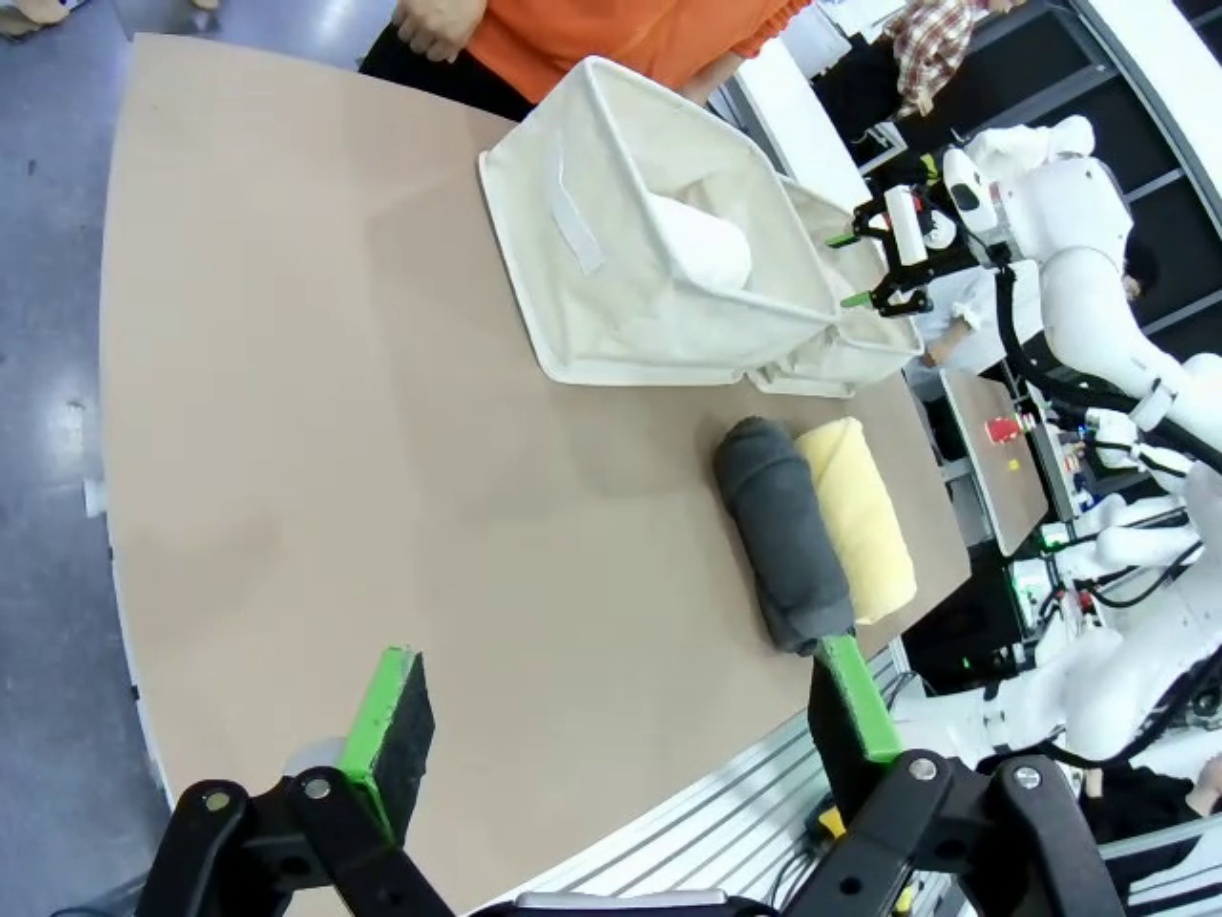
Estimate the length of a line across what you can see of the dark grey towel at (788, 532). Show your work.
Physical span ~ 6.9 cm
Opposite edges: (745, 548), (821, 521)
Apparent span = sqrt((821 - 745)**2 + (548 - 521)**2) = 81 px
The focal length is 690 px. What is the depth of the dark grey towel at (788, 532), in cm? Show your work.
Depth = focal length * physical span / apparent span = 690 * 6.9 / 81 = 58.8 cm
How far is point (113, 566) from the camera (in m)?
0.259
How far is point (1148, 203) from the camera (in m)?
3.136
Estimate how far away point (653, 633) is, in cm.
49.0
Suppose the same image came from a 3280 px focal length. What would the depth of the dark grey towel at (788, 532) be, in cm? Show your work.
Depth = focal length * physical span / apparent span = 3280 * 6.9 / 81 = 279.4 cm
